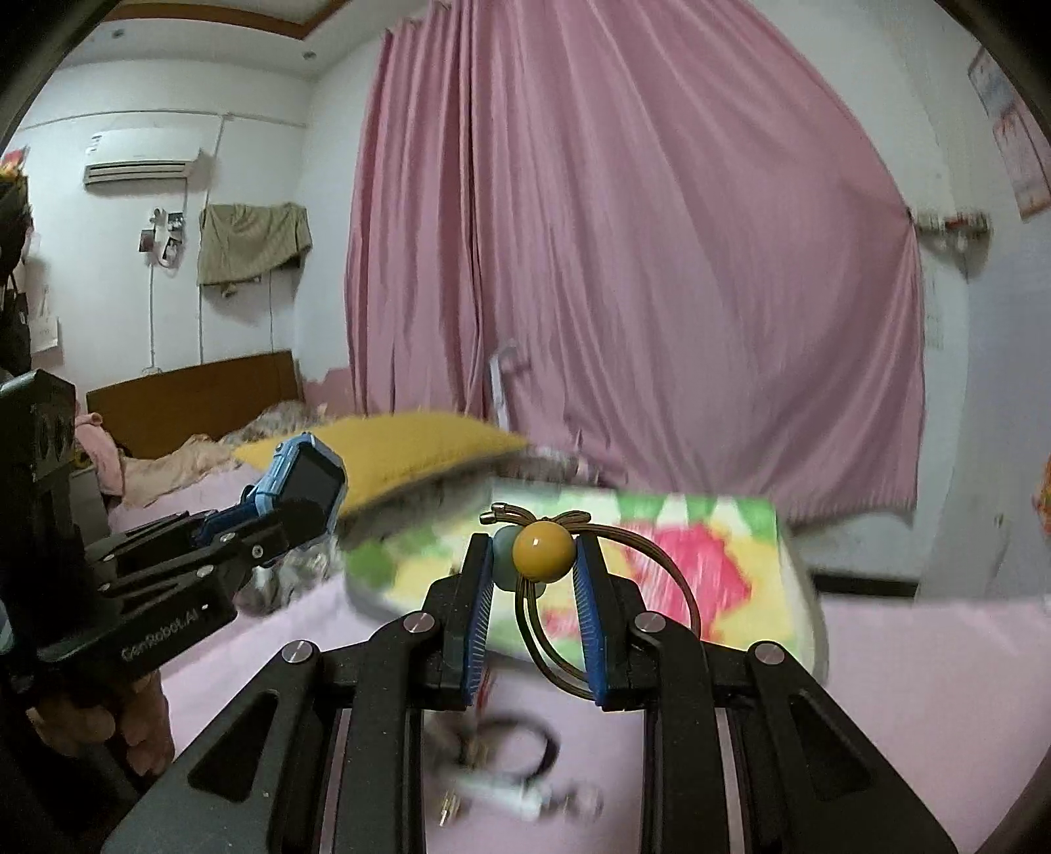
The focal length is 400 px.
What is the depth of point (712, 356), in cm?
114.3
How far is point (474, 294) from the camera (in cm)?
148.6
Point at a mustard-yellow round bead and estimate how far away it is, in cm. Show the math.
Position in the image: (542, 549)
Endpoints: (512, 551), (575, 551)
Apparent size = 575 - 512 = 63 px
Actual size ≈ 1.8 cm
Distance = focal length * actual size / apparent size = 400 * 1.8 / 63 = 11.4 cm
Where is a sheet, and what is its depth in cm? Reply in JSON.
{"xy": [519, 769], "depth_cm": 15.9}
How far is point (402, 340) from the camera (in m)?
1.776
